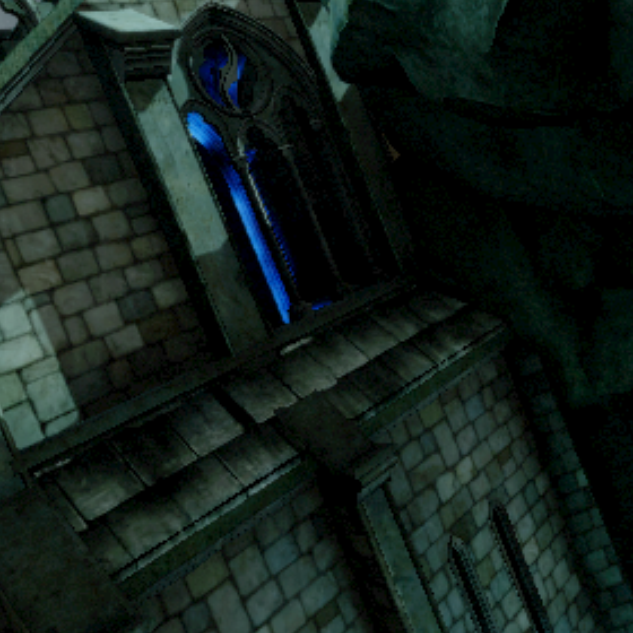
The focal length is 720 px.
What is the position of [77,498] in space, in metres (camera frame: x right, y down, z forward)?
(-2.21, 1.72, 7.61)

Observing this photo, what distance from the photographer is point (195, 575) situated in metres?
7.80

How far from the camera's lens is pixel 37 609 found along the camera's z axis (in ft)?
22.3

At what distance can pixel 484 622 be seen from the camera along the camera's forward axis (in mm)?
10064

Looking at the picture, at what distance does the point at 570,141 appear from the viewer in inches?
261

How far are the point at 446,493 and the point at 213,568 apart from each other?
3.47 m

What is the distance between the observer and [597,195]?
267 inches

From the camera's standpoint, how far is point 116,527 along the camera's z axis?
24.5 feet

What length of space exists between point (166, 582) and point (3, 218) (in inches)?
164

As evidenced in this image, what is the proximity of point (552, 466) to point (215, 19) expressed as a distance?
27.6 feet

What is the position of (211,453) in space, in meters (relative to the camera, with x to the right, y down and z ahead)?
(-1.05, 1.44, 8.26)

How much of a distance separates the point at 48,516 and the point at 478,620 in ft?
19.5

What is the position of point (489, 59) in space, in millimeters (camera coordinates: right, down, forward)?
(1508, -2215, 5909)

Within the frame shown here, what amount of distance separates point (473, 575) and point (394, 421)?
2504 millimetres

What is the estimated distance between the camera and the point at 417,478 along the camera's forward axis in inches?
381

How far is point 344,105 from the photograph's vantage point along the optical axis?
430 inches

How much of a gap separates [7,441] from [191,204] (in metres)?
3.29

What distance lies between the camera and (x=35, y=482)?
7.67 m
